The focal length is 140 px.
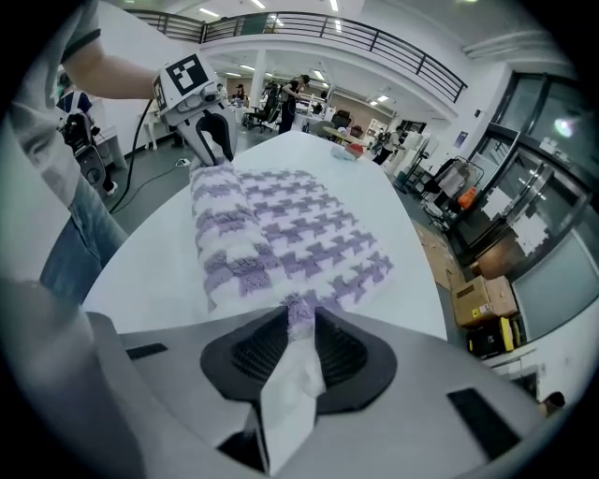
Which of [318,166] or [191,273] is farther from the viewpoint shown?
[318,166]

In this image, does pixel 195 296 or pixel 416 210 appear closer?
pixel 195 296

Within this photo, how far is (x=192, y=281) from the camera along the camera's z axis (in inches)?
5.78

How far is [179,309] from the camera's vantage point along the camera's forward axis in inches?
4.84

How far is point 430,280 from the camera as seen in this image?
0.867 ft

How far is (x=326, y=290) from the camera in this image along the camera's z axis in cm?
18.4

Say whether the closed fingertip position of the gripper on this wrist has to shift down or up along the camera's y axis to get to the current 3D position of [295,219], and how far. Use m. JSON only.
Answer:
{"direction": "up", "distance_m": 0.085}

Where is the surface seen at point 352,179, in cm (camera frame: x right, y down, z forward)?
(18.5, -20.5, 46.4)

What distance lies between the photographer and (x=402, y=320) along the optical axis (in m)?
0.185

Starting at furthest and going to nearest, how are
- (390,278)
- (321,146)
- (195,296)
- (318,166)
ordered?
(321,146), (318,166), (390,278), (195,296)

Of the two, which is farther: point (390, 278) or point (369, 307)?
point (390, 278)

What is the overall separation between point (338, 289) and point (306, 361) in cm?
10.1

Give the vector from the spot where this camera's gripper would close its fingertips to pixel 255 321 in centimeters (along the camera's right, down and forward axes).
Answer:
(-2.0, -0.2, -3.0)

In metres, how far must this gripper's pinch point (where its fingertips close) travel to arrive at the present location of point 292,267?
0.085

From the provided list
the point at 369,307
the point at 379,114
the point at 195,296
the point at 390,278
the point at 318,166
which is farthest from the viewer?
the point at 379,114

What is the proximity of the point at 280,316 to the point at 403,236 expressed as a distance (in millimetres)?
387

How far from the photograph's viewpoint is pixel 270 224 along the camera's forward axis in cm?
22.7

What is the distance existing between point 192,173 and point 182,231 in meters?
0.110

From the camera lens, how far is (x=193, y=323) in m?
0.120

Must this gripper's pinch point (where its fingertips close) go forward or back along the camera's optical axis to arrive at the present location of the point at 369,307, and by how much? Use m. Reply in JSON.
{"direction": "forward", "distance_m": 0.080}

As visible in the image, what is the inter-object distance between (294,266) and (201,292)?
0.404ft

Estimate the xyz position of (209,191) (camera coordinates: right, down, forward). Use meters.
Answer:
(-0.127, -0.064, 0.173)

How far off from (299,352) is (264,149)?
0.542 meters

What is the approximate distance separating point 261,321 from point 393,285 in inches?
9.63

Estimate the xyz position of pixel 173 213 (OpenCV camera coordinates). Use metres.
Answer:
(-0.215, -0.040, 0.192)

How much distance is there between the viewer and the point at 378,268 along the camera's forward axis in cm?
23.6

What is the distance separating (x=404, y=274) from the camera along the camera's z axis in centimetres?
24.8
